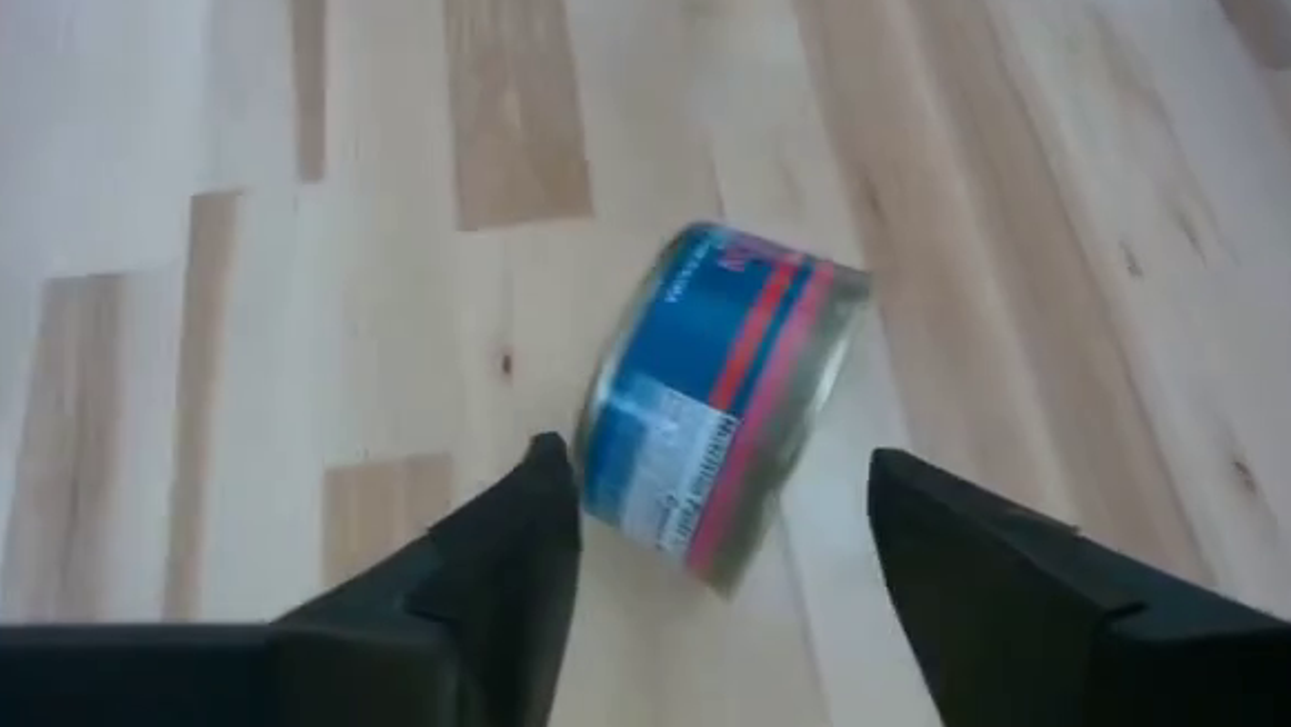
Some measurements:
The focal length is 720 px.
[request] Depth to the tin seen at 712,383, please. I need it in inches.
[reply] 5.7 inches.
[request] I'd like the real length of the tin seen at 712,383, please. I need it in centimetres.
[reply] 7.2 centimetres.
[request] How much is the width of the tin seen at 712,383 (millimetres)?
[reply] 44 millimetres.
